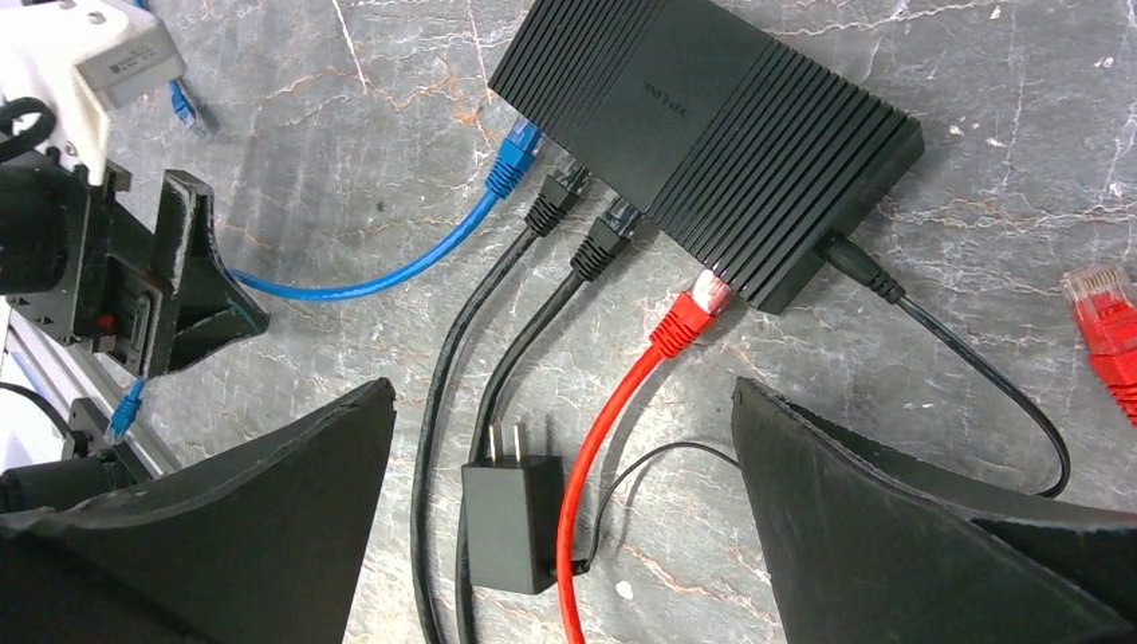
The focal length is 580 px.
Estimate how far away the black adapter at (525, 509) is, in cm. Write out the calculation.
Physical size ≈ 3.8 cm
Opposite edges: (466, 514), (559, 507)
Size in pixels = √((559 - 466)² + (514 - 507)²) = 93 px
Distance = focal length × physical size / size in pixels = 580 × 3.8 / 93 = 23.7 cm
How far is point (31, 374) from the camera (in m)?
0.572
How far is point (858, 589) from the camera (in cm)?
8.5
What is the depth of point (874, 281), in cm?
16.5
